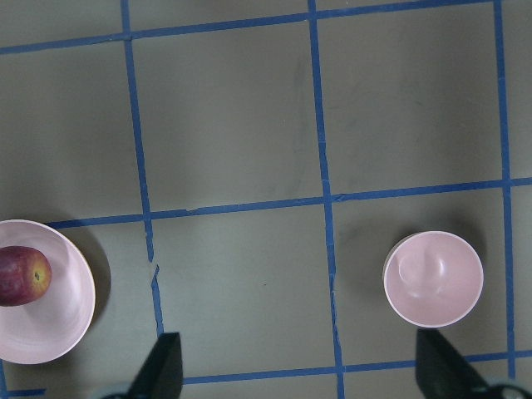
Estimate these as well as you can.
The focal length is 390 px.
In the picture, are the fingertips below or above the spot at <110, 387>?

above

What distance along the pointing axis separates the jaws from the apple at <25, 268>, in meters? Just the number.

0.293

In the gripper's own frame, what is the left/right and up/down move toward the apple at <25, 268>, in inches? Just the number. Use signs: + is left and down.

[12.0, 2.1]

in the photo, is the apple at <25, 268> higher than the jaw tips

yes

